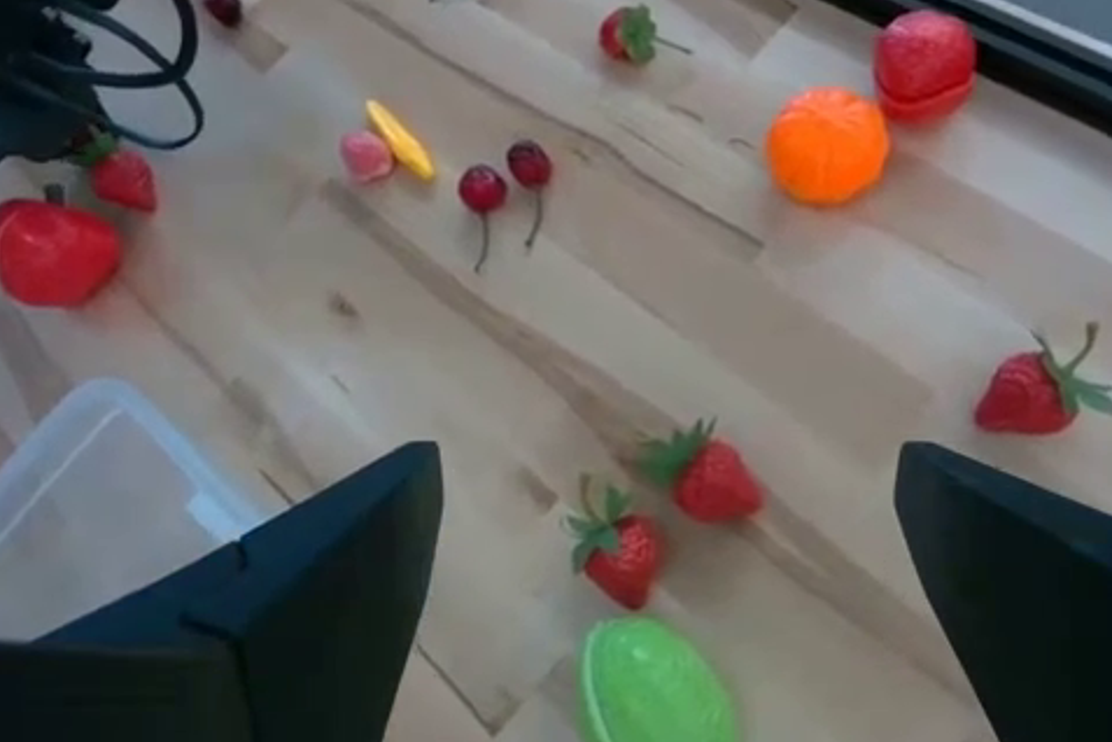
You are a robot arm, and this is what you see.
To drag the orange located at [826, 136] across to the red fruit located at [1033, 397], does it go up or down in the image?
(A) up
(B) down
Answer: (B)
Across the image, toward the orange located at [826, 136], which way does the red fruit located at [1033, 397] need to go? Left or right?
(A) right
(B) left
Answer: (B)
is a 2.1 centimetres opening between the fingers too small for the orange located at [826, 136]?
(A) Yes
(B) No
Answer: (A)
